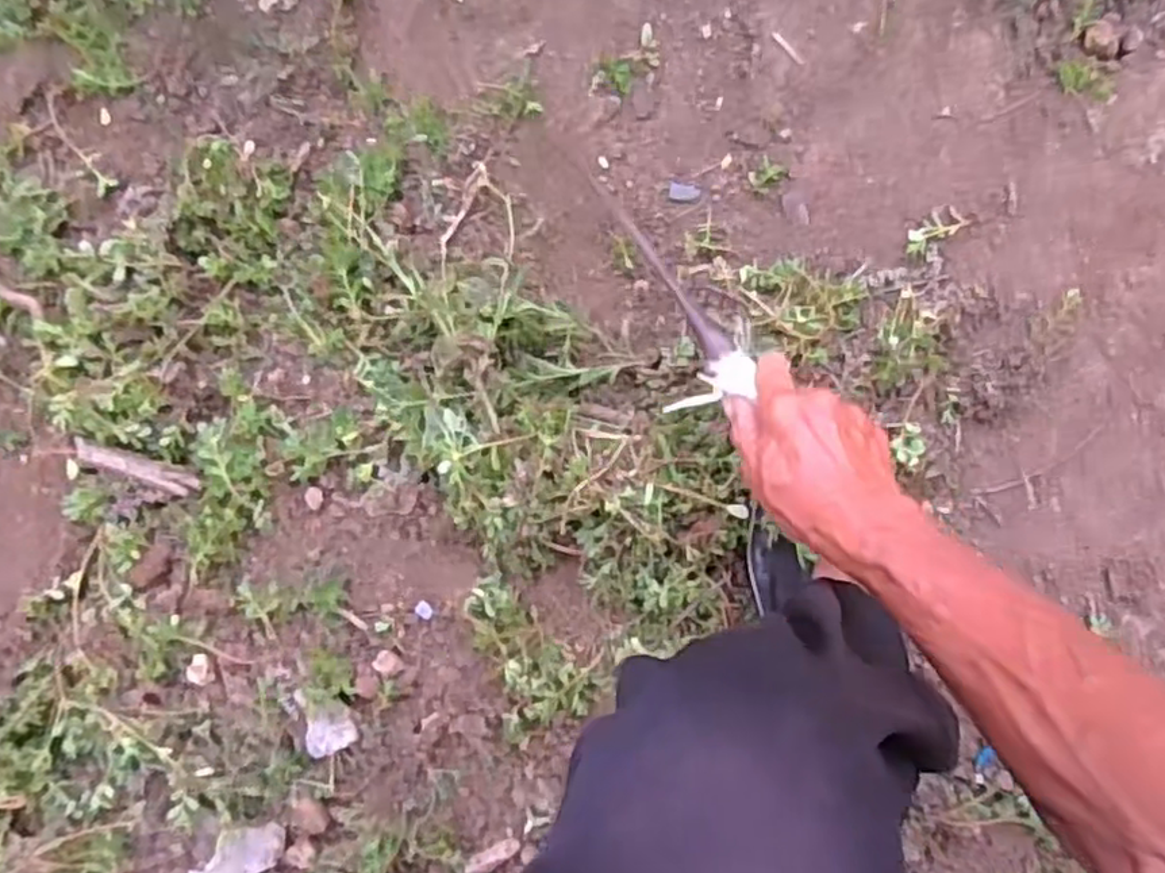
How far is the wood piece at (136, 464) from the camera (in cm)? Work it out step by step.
Edges: (71, 451), (200, 489)
Actual span ≈ 10.6 cm
Apparent span = √((200 - 71)² + (489 - 451)²) = 134 px
Focal length ≈ 850 px
Depth = focal length × actual span / apparent span = 850 × 10.6 / 134 = 67.2 cm
